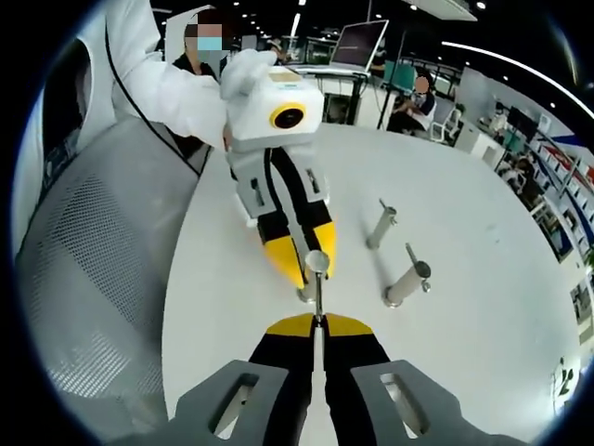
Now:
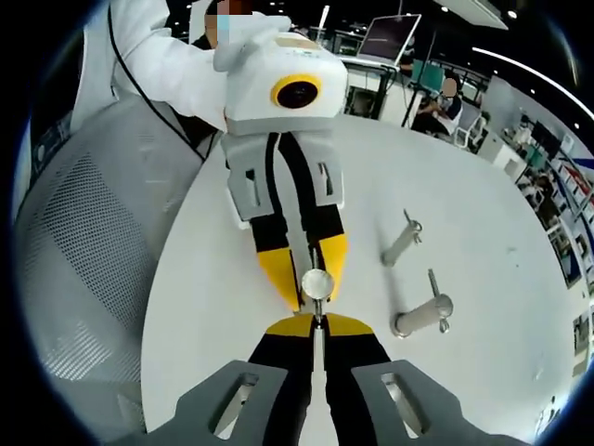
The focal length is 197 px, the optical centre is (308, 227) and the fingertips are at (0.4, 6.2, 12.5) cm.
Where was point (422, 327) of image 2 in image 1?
[409, 294]
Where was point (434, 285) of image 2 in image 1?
[412, 255]
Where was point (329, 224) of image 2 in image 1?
[319, 215]
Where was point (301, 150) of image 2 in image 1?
[291, 160]
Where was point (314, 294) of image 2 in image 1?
[315, 268]
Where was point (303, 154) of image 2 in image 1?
[293, 163]
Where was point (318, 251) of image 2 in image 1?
[313, 237]
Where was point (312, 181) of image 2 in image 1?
[302, 184]
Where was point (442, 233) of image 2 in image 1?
[419, 217]
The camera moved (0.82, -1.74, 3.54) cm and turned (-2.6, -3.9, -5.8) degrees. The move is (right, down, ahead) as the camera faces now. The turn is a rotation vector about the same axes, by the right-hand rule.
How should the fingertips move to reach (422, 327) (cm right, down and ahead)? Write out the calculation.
In image 1: (409, 294)
Lens distortion: too large to triangulate
Estimated depth ≈ 13.4 cm
Right of the camera ≈ 9.9 cm
Down from the camera ≈ 8.7 cm
Offset = (right, down, depth) − fingertips = (9.9, 8.7, 13.4) − (0.4, 6.2, 12.5) = (9.5, 2.5, 0.9) cm
If I closed now, would that point be between the fingertips? no
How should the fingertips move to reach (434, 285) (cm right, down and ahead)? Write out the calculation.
In image 1: (412, 255)
Lens distortion: too large to triangulate
Estimated depth ≈ 13.4 cm
Right of the camera ≈ 10.4 cm
Down from the camera ≈ 4.9 cm
Offset = (right, down, depth) − fingertips = (10.4, 4.9, 13.4) − (0.4, 6.2, 12.5) = (10.0, -1.3, 0.9) cm
If I closed now, would that point be between the fingertips? no
